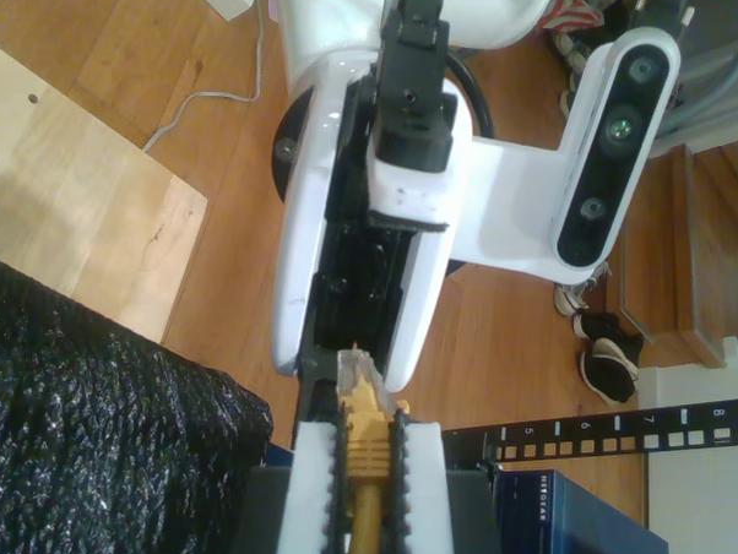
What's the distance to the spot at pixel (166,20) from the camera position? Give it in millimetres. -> About 1807 mm
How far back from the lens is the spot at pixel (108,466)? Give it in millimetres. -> About 487 mm
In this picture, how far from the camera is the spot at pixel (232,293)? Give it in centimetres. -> About 172 cm
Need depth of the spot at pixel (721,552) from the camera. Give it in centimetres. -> About 279 cm
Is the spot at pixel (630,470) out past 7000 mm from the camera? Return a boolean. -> False
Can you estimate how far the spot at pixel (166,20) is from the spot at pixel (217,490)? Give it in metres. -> About 1.52 m
